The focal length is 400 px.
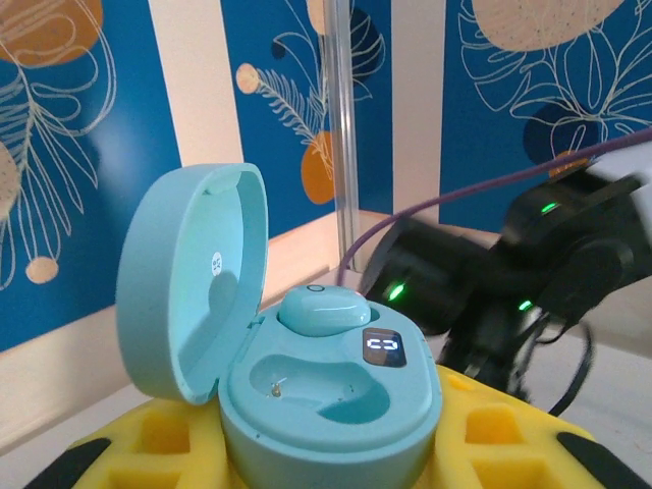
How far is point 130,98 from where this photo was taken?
571 millimetres

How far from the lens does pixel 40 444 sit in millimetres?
521

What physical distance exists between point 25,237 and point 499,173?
2.444ft

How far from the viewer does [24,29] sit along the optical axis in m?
0.468

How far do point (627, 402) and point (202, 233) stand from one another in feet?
2.107

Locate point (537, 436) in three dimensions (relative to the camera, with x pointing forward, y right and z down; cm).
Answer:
(6.2, 3.3, 3.0)

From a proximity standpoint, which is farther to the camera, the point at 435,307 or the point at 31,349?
the point at 31,349

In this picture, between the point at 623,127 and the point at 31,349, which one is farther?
the point at 623,127

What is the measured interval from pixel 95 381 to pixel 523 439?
2.254ft

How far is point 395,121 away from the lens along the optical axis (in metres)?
0.836

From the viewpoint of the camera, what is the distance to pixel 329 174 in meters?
0.936

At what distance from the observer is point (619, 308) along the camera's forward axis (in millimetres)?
667

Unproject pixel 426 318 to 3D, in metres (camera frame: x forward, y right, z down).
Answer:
(0.256, 0.064, 0.049)

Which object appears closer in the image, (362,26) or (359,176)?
(362,26)

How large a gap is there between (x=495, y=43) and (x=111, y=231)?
0.685 metres

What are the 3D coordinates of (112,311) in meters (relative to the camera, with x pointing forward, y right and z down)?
(0.606, -0.327, 0.105)

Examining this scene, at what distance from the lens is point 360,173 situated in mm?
938

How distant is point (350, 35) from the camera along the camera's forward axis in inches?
33.05

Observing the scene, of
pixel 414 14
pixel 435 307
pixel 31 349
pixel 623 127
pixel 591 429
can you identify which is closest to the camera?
pixel 435 307

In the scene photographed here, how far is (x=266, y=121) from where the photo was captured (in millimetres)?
764

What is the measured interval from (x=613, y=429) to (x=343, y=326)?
1.851ft

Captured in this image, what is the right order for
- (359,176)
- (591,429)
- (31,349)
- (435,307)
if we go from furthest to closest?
(359,176)
(31,349)
(591,429)
(435,307)

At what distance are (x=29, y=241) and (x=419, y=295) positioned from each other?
51.2cm
